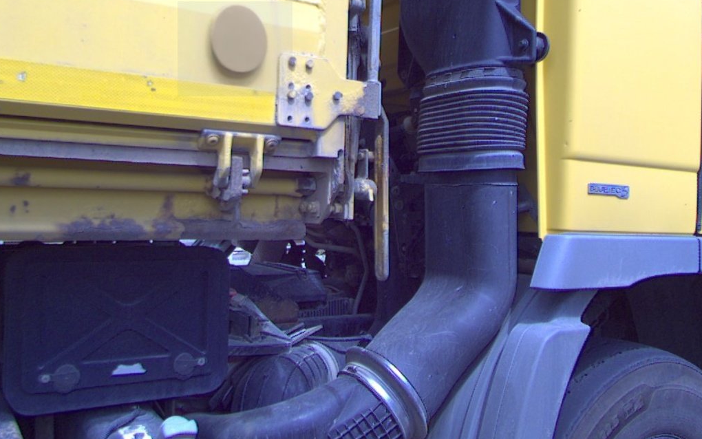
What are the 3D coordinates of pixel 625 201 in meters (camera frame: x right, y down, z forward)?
(0.71, -0.05, 1.81)

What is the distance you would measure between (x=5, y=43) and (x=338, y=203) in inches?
62.0

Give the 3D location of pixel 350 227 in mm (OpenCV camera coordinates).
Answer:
(-4, 27, 2554)

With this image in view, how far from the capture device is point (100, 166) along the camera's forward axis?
108 centimetres

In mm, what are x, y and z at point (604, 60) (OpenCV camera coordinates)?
(559, -339, 1528)

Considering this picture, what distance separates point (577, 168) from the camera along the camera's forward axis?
4.84 feet

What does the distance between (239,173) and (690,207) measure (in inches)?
54.4

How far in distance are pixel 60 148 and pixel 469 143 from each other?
93 cm

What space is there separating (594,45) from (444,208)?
504 mm

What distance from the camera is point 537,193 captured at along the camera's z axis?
66.6 inches

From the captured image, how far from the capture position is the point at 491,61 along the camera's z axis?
1.63 m

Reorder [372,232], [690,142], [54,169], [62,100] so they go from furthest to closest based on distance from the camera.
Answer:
1. [372,232]
2. [690,142]
3. [62,100]
4. [54,169]

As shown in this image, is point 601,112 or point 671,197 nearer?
point 601,112

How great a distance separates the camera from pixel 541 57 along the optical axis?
5.61ft

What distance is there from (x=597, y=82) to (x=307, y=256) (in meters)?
1.63

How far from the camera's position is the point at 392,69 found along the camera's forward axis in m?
2.24

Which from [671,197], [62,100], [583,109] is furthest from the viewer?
[671,197]

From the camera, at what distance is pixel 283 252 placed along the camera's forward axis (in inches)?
129

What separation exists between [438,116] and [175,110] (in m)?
0.63

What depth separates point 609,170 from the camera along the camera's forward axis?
1665 millimetres

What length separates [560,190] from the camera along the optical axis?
5.46 ft

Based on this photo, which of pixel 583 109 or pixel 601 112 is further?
pixel 583 109

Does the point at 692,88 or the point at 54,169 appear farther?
the point at 692,88
